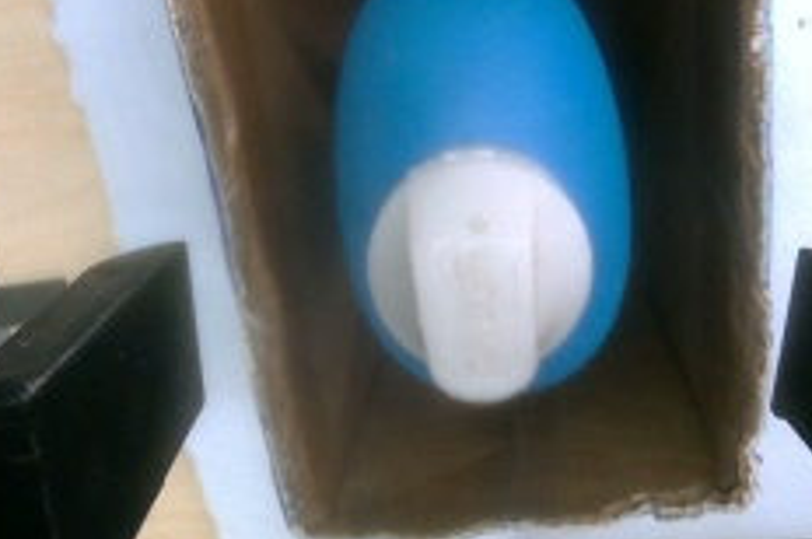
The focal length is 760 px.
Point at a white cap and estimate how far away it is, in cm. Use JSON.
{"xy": [481, 250], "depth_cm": 10.0}
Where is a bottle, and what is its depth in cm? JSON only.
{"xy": [481, 173], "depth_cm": 10.6}
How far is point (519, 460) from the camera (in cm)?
17.4
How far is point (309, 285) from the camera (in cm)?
17.8
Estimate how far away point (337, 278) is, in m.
0.201
